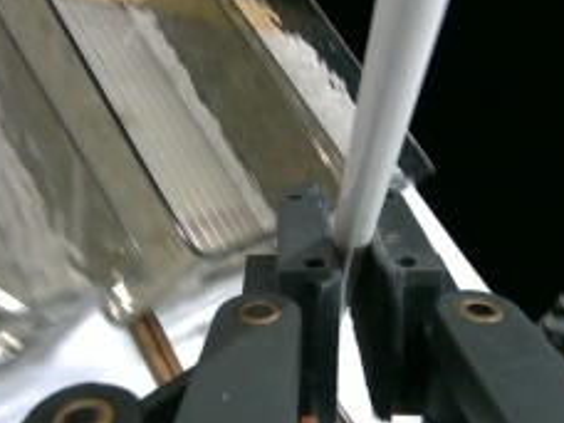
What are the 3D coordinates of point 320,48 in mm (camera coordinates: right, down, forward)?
(40, -168, 544)

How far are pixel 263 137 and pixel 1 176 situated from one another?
0.616ft

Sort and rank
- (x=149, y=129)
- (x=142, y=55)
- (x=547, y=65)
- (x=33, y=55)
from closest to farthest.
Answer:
(x=33, y=55), (x=149, y=129), (x=142, y=55), (x=547, y=65)

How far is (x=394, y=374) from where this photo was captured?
0.078m

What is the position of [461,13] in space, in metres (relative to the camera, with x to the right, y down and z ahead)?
(0.399, -0.441, 1.166)

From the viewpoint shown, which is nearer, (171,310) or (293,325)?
(293,325)

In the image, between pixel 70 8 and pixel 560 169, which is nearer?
pixel 70 8

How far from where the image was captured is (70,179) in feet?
0.736

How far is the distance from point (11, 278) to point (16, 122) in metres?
0.072

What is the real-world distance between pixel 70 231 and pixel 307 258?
175 millimetres

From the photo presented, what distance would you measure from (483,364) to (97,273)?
19.3cm

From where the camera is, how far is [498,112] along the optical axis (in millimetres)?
1165

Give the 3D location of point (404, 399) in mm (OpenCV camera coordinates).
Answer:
(18, 28, 80)

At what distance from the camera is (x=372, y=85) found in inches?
2.50

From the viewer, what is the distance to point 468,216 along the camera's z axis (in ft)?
4.082

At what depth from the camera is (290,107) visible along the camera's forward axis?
375 mm

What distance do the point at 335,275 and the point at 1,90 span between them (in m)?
0.221

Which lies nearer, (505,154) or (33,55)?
(33,55)

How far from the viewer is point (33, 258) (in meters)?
0.252

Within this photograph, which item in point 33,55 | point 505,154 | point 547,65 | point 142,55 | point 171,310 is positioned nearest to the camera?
point 33,55

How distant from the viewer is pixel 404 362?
3.08 inches

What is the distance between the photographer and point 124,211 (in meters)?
0.250

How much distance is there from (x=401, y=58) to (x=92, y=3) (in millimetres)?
416
